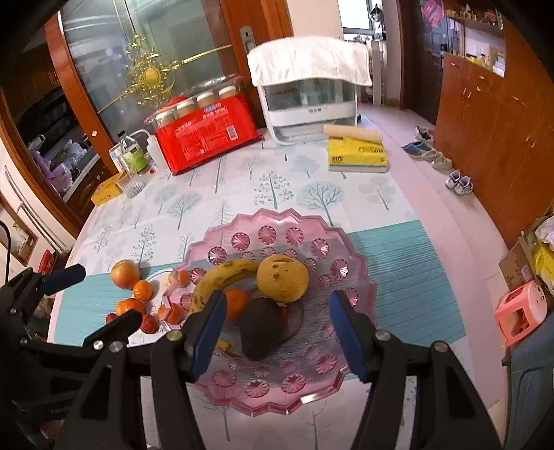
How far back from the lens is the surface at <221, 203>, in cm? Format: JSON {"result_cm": 45.9}
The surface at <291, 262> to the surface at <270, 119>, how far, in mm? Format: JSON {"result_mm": 399}
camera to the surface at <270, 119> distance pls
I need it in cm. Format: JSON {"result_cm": 47.9}
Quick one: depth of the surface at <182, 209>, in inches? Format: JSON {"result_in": 18.8}
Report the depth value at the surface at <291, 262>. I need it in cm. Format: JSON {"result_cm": 26.4}
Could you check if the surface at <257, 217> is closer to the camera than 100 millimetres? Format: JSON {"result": false}
